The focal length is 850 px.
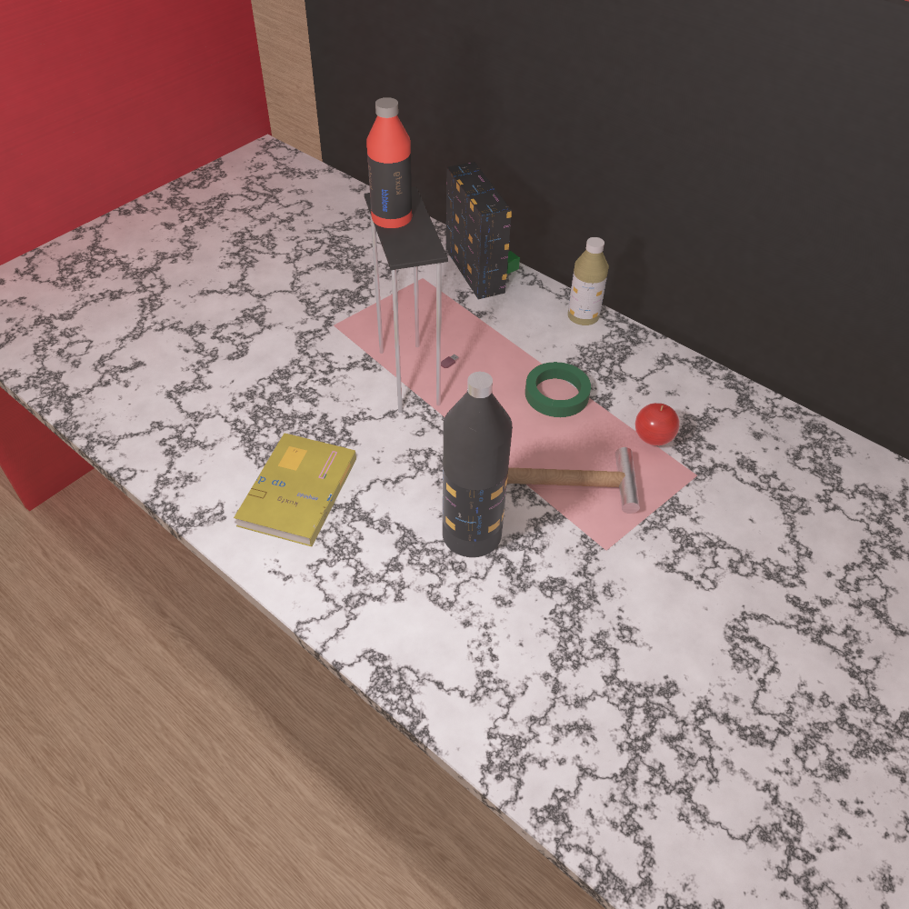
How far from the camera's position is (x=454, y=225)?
1627 mm

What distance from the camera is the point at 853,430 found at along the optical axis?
63.41 inches

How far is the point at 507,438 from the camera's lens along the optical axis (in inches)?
41.86

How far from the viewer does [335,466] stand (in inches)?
51.37

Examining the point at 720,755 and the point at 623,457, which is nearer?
the point at 720,755

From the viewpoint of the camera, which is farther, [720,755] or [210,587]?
[210,587]

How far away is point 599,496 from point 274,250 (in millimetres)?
851

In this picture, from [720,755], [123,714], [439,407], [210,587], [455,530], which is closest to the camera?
[720,755]

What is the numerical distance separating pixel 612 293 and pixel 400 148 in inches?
31.06

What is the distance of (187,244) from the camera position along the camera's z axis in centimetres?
171.0

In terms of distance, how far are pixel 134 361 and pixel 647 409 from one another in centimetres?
87.8

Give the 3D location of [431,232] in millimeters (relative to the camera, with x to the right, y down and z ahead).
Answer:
(-33, -320, 1223)

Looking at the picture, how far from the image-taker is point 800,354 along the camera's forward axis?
1591 mm

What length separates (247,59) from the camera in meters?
1.856

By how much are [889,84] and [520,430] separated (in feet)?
2.414

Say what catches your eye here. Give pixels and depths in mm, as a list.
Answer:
- box (477, 229): 1511 mm
- bottle (475, 469): 1077 mm

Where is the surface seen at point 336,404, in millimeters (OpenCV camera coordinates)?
(-197, -83, 1422)

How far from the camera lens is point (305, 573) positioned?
3.946 feet
